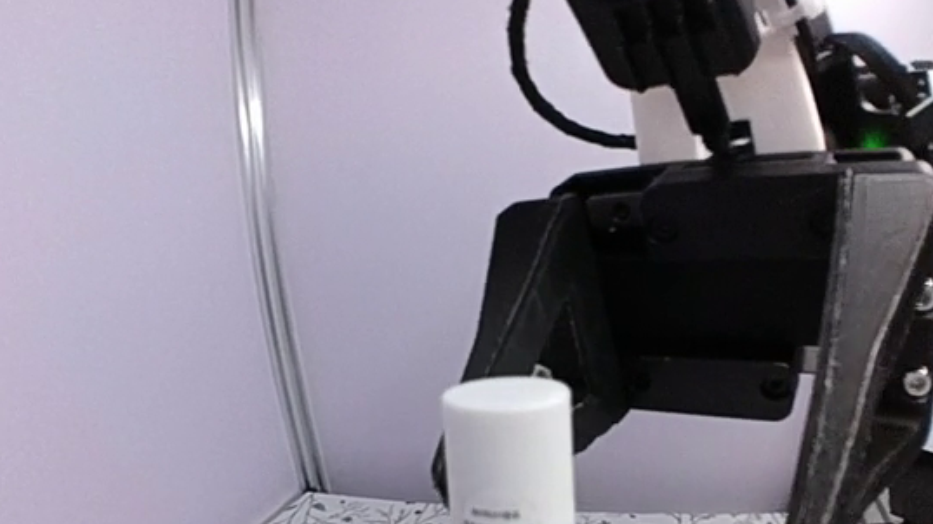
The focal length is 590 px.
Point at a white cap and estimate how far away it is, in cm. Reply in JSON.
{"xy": [509, 425], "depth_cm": 6.3}
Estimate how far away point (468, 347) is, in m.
0.741
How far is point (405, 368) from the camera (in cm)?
77.2
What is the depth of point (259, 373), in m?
0.776
